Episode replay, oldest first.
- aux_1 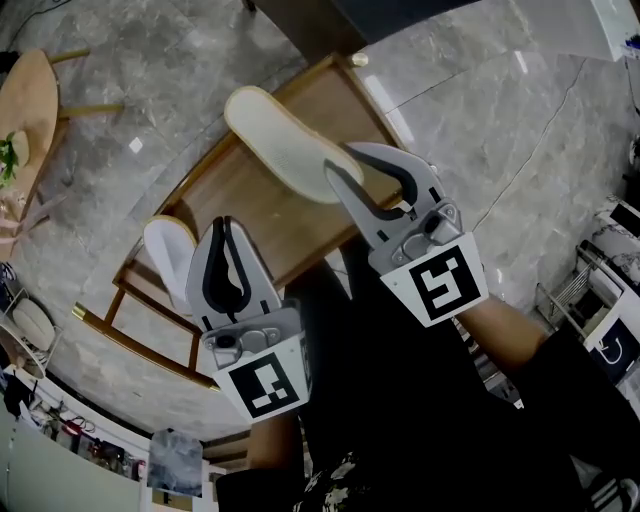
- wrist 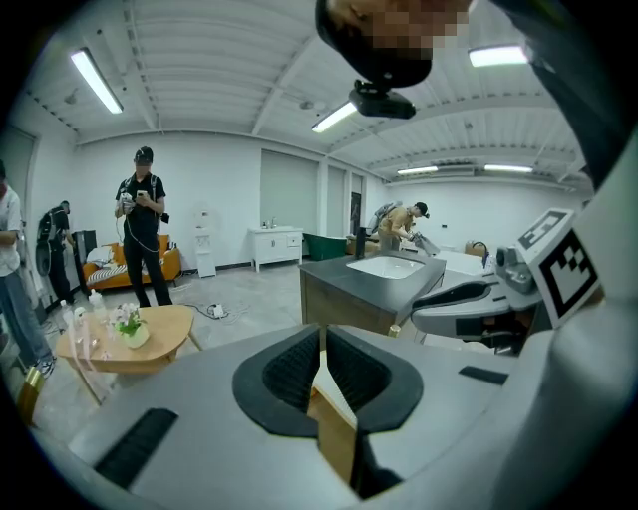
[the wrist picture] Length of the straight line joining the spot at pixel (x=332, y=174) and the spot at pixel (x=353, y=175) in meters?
0.89m
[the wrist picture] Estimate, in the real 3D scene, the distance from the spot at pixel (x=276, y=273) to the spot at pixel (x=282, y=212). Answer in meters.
1.42m
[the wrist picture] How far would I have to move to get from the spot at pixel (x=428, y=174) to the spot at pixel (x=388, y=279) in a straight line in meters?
4.99m
